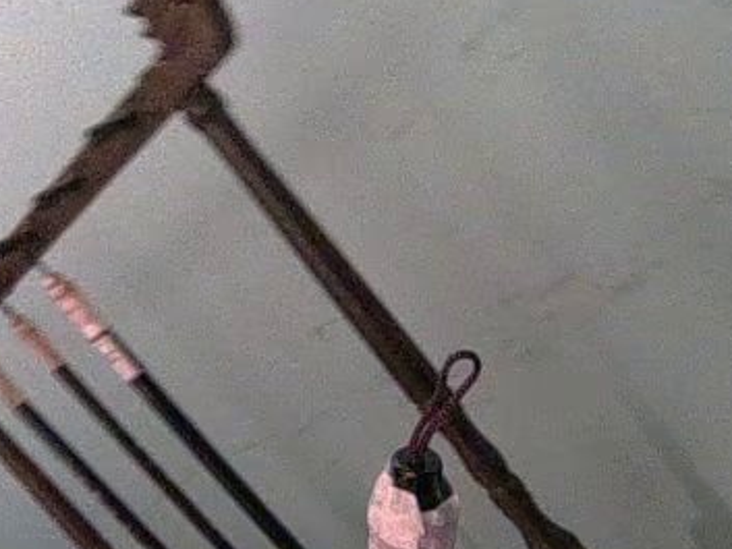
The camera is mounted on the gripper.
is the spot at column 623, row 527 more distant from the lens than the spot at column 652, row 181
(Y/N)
Y
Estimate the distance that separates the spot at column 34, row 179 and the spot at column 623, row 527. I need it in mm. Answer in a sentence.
Going straight from the spot at column 34, row 179 to the spot at column 623, row 527 covers 392mm.
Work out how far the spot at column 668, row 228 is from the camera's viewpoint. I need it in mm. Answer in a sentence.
The camera is separated from the spot at column 668, row 228 by 337mm.
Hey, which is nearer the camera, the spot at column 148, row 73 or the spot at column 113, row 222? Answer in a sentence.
Between the spot at column 113, row 222 and the spot at column 148, row 73, the nearer to the camera turns out to be the spot at column 148, row 73.
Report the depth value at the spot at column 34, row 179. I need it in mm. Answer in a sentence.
In camera coordinates, the spot at column 34, row 179 has a depth of 489mm.
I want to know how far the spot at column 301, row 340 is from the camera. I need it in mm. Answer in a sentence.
The camera depth at the spot at column 301, row 340 is 464mm.
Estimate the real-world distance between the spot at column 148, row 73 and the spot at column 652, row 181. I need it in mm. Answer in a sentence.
The 3D distance between the spot at column 148, row 73 and the spot at column 652, row 181 comes to 197mm.
